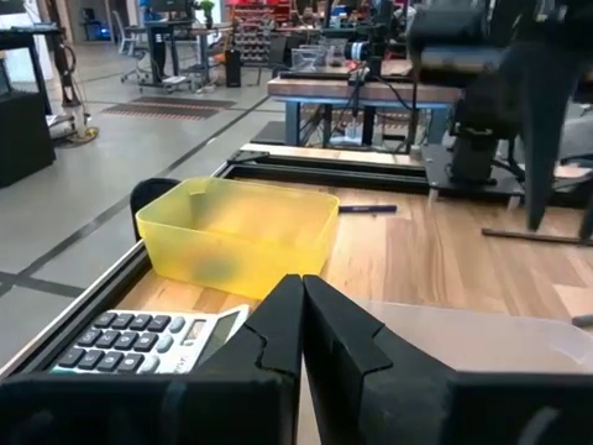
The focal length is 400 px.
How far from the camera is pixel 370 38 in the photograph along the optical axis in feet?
4.84

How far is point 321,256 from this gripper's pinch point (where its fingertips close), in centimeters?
29.7

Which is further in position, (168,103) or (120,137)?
(168,103)

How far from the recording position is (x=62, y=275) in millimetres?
1885

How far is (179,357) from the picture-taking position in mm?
279

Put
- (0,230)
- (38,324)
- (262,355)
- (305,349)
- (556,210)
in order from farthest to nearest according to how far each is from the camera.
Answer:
(0,230), (38,324), (556,210), (305,349), (262,355)

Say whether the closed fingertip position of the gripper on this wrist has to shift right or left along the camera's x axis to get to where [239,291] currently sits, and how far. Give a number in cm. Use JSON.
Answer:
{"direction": "left", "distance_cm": 6.0}

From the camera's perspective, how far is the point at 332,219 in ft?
1.37

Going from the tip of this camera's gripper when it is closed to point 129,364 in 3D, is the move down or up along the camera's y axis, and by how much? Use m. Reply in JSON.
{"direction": "down", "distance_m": 0.081}

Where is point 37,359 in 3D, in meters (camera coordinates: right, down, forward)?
(-0.195, 0.103, 0.286)

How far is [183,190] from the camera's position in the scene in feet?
1.55

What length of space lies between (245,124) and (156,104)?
1483 mm

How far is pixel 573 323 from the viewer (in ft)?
1.19

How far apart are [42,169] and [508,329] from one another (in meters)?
3.67

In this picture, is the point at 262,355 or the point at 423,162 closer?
the point at 262,355

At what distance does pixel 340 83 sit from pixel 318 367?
5.311 feet

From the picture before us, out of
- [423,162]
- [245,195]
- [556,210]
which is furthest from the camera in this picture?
[423,162]

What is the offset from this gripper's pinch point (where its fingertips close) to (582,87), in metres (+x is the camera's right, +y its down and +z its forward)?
(0.141, -0.088, 0.101)

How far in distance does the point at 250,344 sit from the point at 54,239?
8.293 ft

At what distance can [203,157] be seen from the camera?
11.103 feet

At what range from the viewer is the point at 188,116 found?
4.61 meters

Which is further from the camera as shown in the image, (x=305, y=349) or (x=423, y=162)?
(x=423, y=162)

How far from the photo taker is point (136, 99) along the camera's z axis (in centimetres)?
517.6

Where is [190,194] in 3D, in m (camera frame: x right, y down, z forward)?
(-0.130, -0.034, 0.483)

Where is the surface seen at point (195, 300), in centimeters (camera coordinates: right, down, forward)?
(-9.7, 7.5, 37.8)

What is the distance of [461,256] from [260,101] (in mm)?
4969

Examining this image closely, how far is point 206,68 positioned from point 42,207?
3.61m
